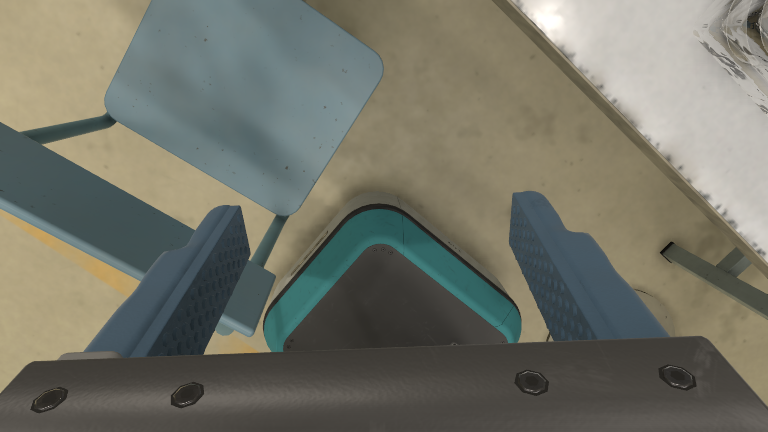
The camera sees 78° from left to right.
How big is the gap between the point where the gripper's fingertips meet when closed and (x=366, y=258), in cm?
80.6

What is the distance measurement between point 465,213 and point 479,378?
3.876ft

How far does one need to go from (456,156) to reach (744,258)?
70.2 cm

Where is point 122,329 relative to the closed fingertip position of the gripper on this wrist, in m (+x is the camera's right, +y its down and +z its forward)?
(-0.055, 0.022, -0.060)

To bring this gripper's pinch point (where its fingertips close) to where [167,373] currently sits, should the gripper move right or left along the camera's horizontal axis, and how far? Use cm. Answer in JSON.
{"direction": "left", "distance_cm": 3.1}

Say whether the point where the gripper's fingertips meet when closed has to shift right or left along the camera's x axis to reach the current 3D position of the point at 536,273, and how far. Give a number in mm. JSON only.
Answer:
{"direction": "right", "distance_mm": 45}

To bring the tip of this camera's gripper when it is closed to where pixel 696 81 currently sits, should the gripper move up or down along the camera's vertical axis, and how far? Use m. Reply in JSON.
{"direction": "up", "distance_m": 0.113}

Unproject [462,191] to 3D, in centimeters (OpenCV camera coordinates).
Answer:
(20.2, -6.3, 121.6)

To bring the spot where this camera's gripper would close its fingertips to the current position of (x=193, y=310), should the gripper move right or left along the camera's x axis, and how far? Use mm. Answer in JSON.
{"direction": "left", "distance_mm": 45}

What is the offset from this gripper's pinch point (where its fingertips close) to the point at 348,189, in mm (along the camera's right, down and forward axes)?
(-87, -70, 1034)

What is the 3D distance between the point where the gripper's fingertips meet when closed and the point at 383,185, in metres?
1.04

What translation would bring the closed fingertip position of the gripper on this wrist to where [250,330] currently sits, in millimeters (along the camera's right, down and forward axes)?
(-121, 103, 275)

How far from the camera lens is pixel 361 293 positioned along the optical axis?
0.99 metres

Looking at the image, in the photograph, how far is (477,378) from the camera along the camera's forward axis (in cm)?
7.0

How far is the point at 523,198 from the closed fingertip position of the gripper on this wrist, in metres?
0.05

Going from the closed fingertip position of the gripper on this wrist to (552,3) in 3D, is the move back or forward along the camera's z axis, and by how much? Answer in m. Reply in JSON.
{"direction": "forward", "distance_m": 0.201}

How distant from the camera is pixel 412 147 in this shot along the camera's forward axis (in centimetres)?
117.6

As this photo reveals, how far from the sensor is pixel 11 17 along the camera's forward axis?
104.3cm

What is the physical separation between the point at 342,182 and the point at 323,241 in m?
0.20

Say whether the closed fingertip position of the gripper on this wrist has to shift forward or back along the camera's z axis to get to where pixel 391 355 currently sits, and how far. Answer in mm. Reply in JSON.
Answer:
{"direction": "back", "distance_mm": 89}
